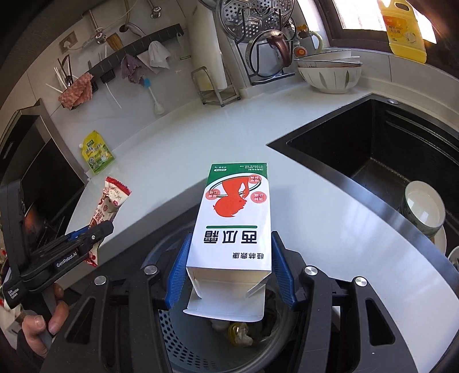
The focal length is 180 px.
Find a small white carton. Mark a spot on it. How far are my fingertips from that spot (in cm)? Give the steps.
Where the fingertips would meet: pixel (231, 244), depth ≈ 12.9 cm
Small white carton: pixel (228, 264), depth ≈ 9.5 cm
Ahead = object depth - fingertip depth = 9.5 - 12.9 = -3.4 cm
Right of the fingertips ≈ -0.2 cm
Down from the fingertips ≈ 0.3 cm
Total distance = √(ahead² + right² + down²) = √((-3.4)² + (-0.2)² + 0.3²) = 3.4 cm
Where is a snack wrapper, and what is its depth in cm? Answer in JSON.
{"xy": [115, 193], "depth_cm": 18.2}
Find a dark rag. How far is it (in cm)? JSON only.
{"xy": [131, 65], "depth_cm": 44.7}
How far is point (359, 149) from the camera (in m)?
0.373
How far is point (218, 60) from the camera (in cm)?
43.2
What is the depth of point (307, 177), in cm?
19.9
